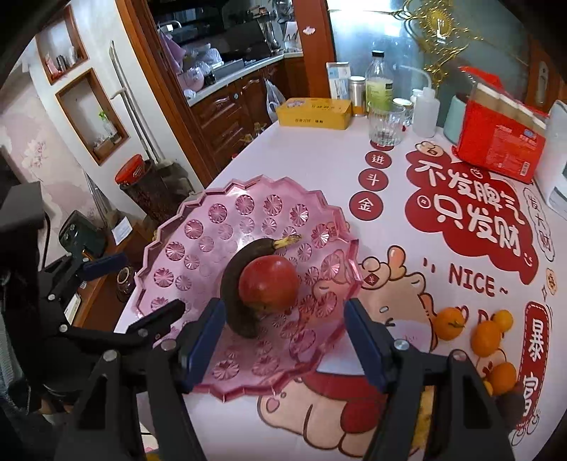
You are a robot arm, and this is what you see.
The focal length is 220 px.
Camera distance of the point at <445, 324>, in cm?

roughly 17.8 cm

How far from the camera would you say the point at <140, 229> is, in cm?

roughly 108.0 cm

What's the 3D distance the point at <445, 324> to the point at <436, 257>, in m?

roughly 0.106 m

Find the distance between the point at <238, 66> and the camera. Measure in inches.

roughly 45.9 in

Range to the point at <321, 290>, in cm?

roughly 22.4 cm

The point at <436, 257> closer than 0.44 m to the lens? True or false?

true

